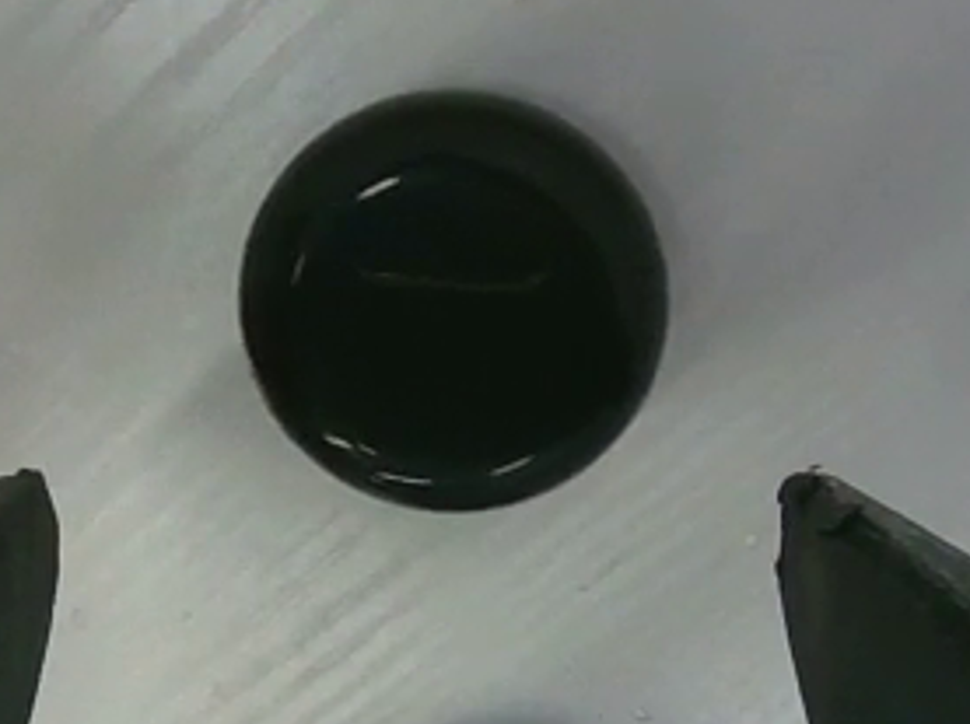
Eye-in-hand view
Tell me the width of the black disc in the real world. Measure in m. Tell me briefly.
Something like 0.048 metres.
Report the depth value at the black disc. Measure in m. Tell me briefly.
Looks like 0.150 metres.
